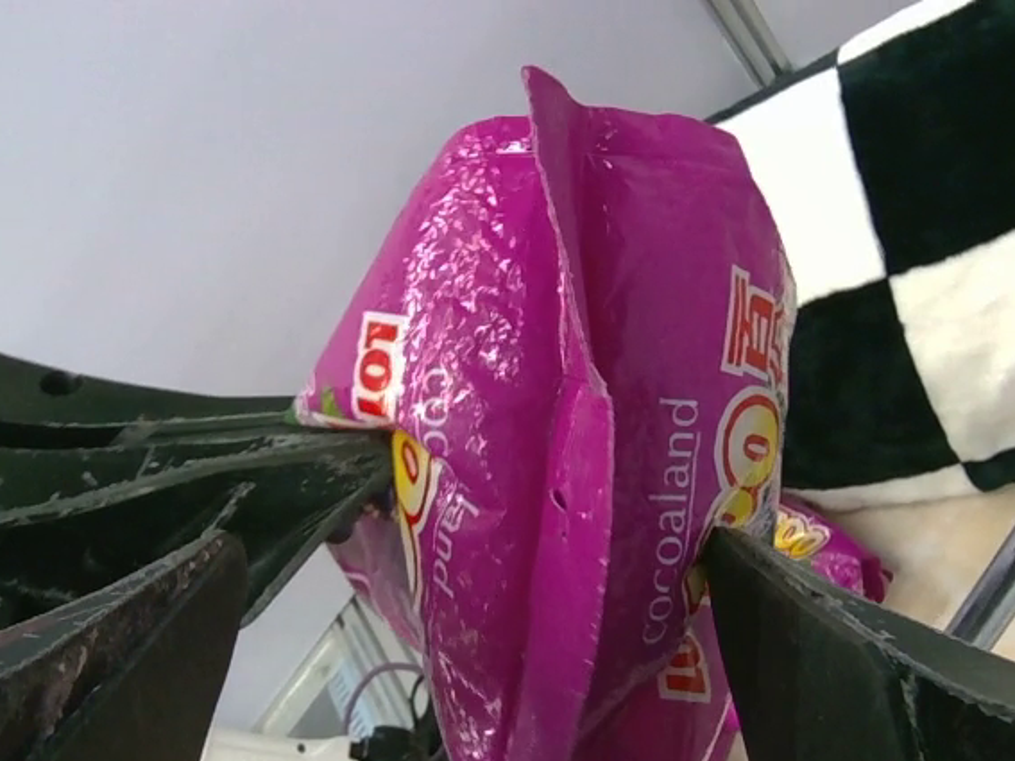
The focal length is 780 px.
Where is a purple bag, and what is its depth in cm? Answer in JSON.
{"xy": [555, 344], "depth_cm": 12.5}
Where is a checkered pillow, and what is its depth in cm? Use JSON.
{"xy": [1005, 156], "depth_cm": 41.0}
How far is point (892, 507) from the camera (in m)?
0.55
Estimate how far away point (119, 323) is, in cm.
66.9
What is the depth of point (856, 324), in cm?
45.7
